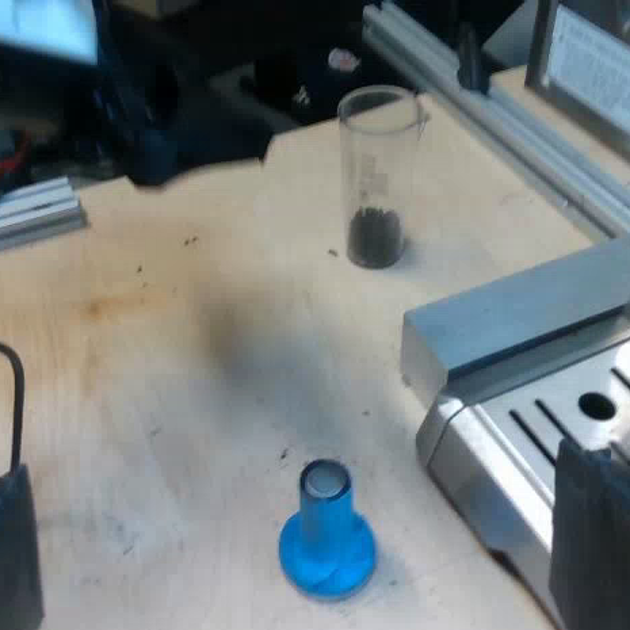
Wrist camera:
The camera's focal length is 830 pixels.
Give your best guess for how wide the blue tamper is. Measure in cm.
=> 4.4
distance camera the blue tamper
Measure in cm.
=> 39.3
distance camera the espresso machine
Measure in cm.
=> 45.0
